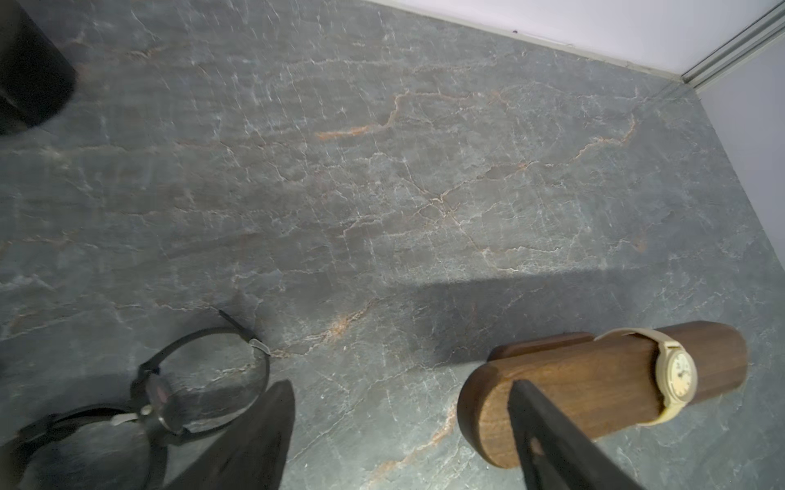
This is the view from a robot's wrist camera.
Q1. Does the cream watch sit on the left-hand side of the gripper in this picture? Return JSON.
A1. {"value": false}

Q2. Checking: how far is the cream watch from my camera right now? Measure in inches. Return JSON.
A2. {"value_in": 7.2}

